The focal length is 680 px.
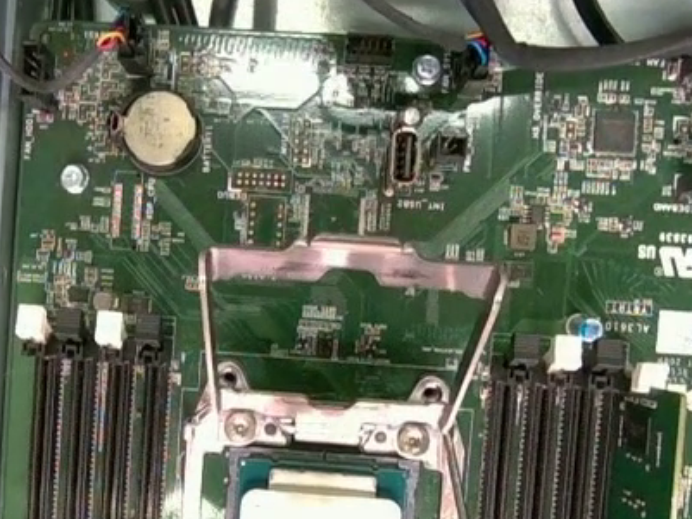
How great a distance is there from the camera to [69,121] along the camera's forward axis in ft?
0.613

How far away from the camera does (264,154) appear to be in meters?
0.190

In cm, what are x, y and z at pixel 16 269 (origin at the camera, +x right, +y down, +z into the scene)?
(-9.2, 0.3, 18.3)

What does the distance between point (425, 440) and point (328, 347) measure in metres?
0.036

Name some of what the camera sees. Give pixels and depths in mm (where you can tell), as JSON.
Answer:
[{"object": "cpu cover", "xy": [344, 259]}, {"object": "coin battery", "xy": [163, 128], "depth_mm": 182}]

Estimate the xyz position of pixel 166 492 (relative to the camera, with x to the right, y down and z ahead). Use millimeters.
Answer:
(-49, 64, 179)

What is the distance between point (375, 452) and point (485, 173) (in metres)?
0.081

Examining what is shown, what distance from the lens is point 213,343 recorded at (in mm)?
177

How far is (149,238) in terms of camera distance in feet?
0.609

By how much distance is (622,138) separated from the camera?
196 mm

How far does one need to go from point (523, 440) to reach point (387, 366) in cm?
4.1

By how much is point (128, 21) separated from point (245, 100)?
0.119 ft

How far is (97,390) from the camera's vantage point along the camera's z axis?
7.00 inches

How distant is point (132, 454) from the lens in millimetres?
179

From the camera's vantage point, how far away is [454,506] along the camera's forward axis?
184 millimetres
